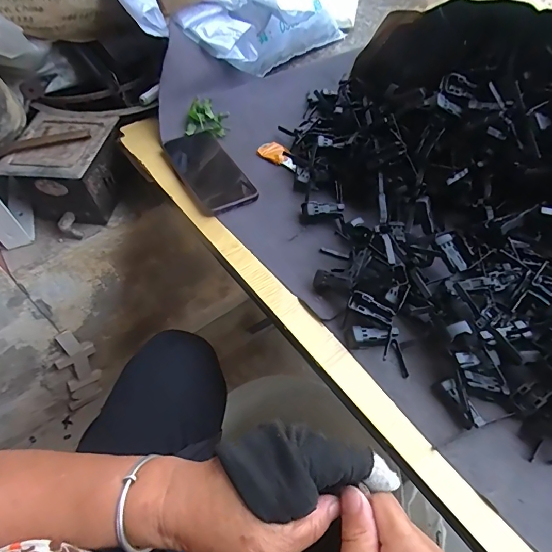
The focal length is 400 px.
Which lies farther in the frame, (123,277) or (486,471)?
(123,277)

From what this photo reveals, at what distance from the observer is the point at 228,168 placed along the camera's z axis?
2.829 ft

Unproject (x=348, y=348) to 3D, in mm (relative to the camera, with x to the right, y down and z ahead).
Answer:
(72, 72, 396)

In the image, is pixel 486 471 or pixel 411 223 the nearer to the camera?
pixel 486 471

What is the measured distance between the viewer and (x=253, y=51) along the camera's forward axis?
712 millimetres

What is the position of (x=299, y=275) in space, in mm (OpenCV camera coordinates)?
(27, 0, 450)

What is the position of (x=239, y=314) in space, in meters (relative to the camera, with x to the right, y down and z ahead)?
(-0.092, 0.097, 0.992)

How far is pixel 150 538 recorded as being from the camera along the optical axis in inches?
9.53

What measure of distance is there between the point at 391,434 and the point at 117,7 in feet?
2.188

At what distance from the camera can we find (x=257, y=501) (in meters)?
0.230

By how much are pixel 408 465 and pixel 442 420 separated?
51 millimetres

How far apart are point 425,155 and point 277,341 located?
592 millimetres

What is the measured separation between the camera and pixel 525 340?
1.179 feet

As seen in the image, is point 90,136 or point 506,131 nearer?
point 506,131

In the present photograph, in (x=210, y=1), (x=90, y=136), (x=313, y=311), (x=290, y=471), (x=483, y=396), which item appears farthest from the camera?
(x=210, y=1)

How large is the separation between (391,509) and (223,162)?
74.7cm

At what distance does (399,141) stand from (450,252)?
0.494 ft

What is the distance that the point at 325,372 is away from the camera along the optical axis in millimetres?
383

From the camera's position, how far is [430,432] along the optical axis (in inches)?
13.68

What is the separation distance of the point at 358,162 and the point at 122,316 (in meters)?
0.529

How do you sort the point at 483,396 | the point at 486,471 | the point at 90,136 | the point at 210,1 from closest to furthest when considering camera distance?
the point at 486,471, the point at 483,396, the point at 90,136, the point at 210,1

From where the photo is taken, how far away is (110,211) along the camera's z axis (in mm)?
644

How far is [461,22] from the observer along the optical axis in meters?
0.465
